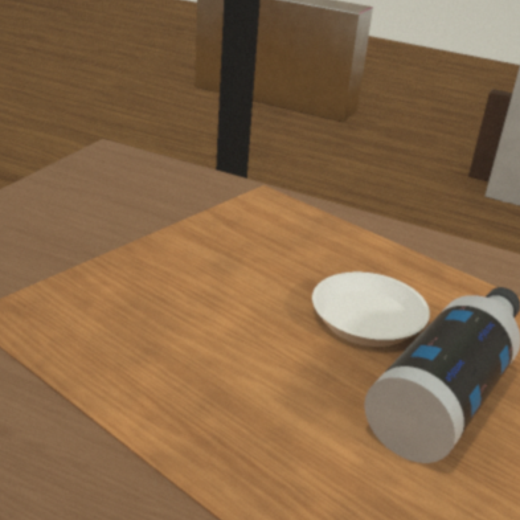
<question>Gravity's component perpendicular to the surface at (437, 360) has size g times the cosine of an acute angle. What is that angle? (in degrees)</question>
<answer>0 deg.</answer>
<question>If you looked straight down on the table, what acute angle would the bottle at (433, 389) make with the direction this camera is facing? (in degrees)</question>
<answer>34 deg.</answer>
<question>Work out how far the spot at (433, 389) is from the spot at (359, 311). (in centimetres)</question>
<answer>18 cm.</answer>
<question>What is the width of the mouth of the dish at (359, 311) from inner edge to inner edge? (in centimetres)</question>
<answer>10 cm.</answer>
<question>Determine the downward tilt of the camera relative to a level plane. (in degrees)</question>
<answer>31 deg.</answer>
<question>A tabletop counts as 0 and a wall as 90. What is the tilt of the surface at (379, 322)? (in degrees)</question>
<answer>0 deg.</answer>
